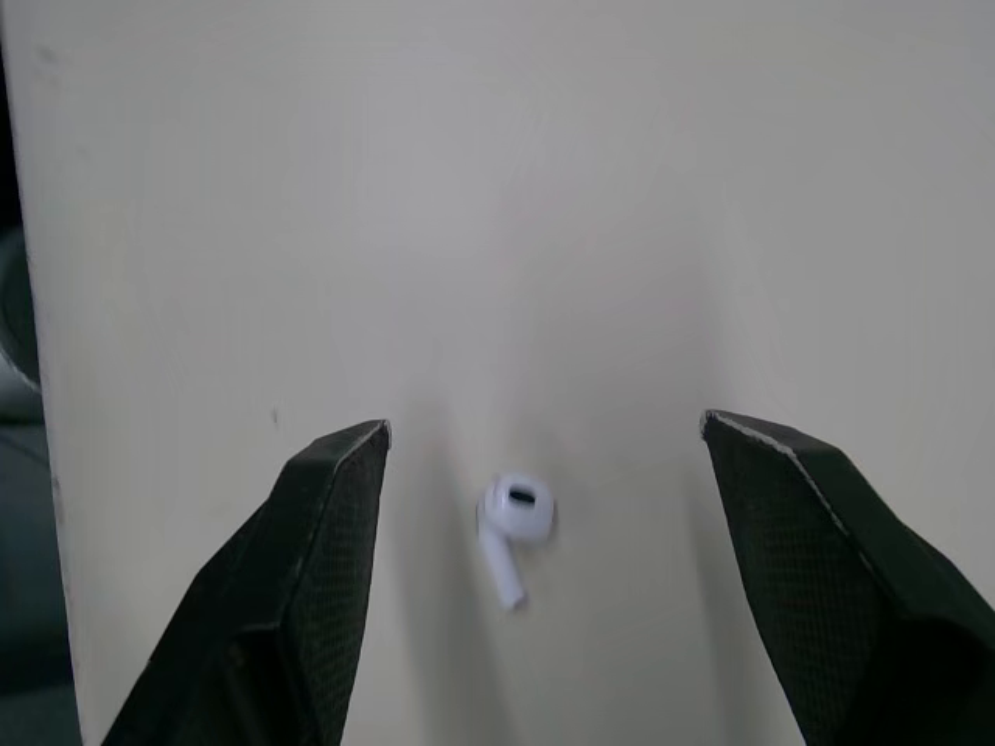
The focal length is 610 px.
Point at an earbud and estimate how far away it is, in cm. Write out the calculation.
Position in the image: (516, 504)
Endpoints: (515, 474), (515, 606)
Size in the image = 606 - 474 = 132 px
True size ≈ 2.9 cm
Distance = focal length × true size / size in the image = 610 × 2.9 / 132 = 13.4 cm
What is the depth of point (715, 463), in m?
0.10
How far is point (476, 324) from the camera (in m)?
0.14
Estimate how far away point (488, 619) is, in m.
0.14
